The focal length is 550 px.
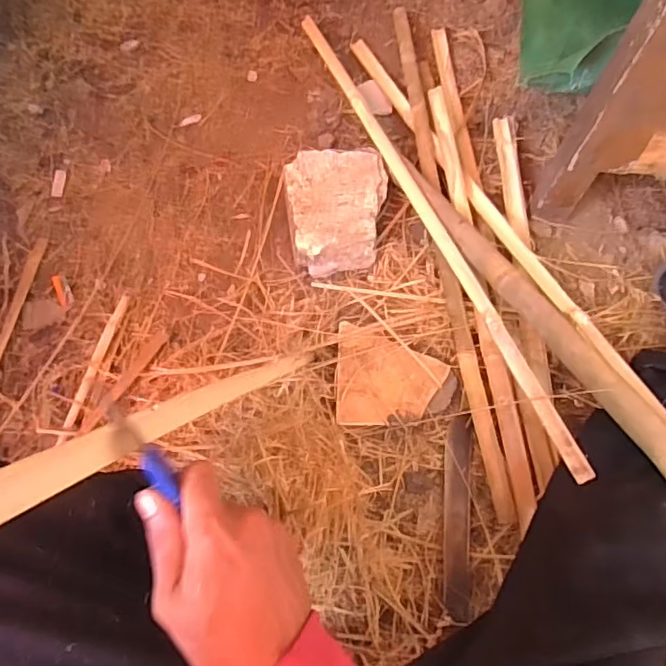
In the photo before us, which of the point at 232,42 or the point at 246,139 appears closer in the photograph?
the point at 246,139

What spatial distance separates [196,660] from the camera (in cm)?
28.1

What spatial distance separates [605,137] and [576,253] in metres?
0.211

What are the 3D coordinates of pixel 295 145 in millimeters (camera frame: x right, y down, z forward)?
(-70, -349, 1024)

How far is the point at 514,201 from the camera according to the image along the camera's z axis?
0.897 metres

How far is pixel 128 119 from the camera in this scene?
3.539ft

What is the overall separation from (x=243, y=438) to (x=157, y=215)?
0.446 metres

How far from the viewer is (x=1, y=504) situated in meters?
0.222

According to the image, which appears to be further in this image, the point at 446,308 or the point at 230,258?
the point at 230,258

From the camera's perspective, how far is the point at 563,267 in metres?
0.863

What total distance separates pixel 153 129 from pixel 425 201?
564mm

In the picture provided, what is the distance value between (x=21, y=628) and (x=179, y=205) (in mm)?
792

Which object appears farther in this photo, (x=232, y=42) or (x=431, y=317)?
(x=232, y=42)

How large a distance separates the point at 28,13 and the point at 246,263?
2.573ft

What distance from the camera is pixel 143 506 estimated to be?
0.305m

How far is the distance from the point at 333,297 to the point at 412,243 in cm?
16.2

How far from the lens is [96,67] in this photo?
110.1 cm

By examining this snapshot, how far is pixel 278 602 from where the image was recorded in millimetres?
294

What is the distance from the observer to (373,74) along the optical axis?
1051 millimetres

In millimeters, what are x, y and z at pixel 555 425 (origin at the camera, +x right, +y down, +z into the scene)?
(271, 113, 665)

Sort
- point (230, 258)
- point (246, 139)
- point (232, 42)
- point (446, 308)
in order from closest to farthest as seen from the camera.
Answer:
point (446, 308) < point (230, 258) < point (246, 139) < point (232, 42)

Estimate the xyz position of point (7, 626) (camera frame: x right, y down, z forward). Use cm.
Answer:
(-17.1, 15.4, 29.1)

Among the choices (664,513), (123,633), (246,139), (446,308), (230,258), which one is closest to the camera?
(123,633)
